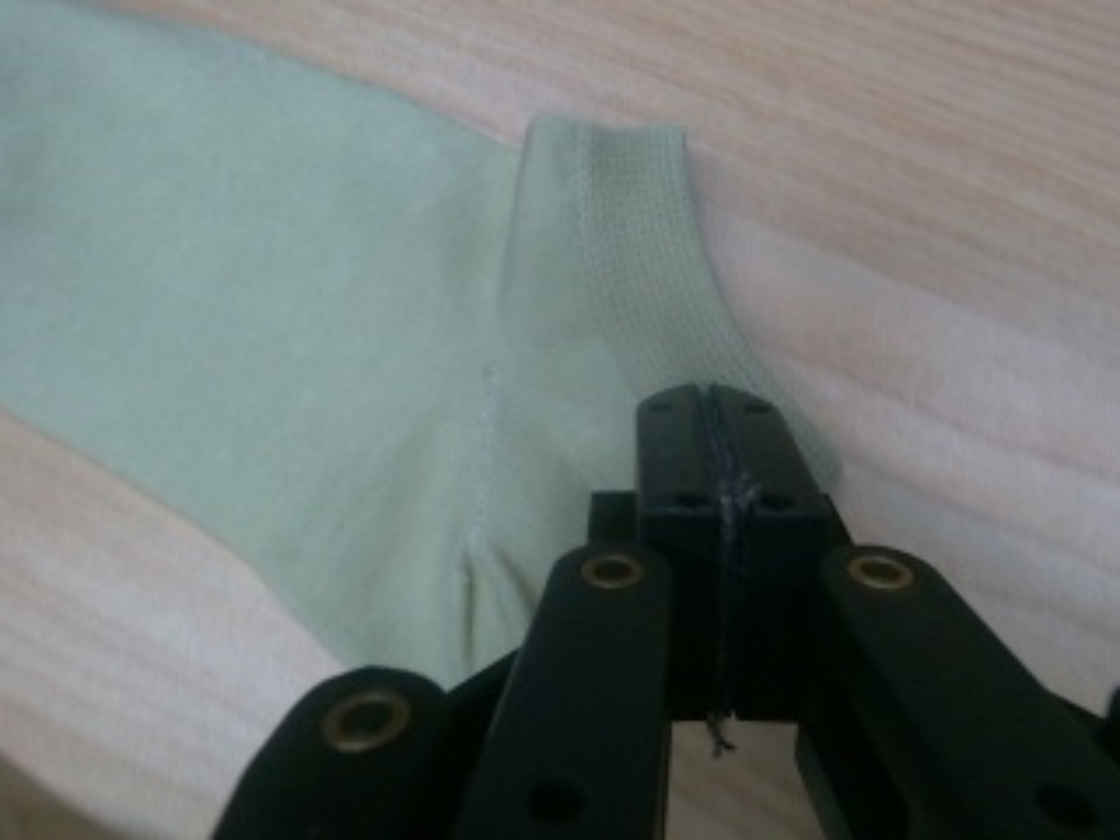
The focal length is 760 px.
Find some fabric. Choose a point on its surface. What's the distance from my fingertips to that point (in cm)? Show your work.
Where the fingertips would meet: pixel (685, 463), depth ≈ 11.2 cm
Fabric: pixel (341, 313), depth ≈ 12.6 cm
Forward = object depth - fingertip depth = 12.6 - 11.2 = 1.4 cm
Right of the fingertips ≈ -5.6 cm
Down from the fingertips ≈ -2.4 cm
Distance = √(forward² + right² + down²) = √(1.4² + (-5.6)² + (-2.4)²) = 6.3 cm
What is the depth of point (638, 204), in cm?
12.6
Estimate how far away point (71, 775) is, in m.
0.109
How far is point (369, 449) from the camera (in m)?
0.119
